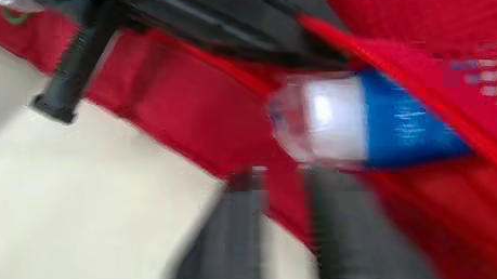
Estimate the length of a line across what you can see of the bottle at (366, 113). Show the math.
True span ≈ 2.9 cm
Edges: (361, 69), (373, 168)
Span in pixels = √((373 - 361)² + (168 - 69)²) = 100 px
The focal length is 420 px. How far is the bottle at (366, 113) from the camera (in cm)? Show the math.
Depth = focal length × true span / span in pixels = 420 × 2.9 / 100 = 12.2 cm
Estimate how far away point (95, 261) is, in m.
0.158
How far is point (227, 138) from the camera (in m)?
0.154
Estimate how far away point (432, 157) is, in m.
0.122
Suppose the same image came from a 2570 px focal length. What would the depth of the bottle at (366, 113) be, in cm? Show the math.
Depth = focal length × true span / span in pixels = 2570 × 2.9 / 100 = 74.5 cm
